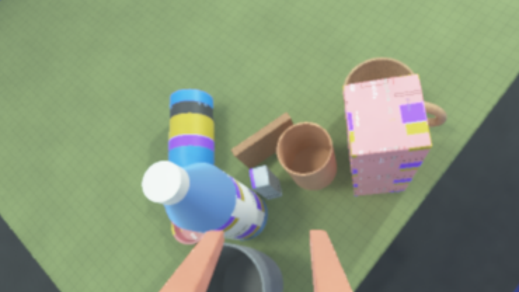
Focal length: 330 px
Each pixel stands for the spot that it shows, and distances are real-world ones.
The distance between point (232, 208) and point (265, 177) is 2.6 in.
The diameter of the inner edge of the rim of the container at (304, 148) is 2.1 in.
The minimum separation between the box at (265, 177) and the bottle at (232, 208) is 0.2 in.
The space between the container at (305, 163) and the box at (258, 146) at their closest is 0.7 in.
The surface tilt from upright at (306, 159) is 89°.
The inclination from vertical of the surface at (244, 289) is 90°.
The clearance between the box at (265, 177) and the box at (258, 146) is 1.0 in.
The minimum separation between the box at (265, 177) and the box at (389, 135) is 3.4 in.
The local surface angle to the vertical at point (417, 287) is 90°.
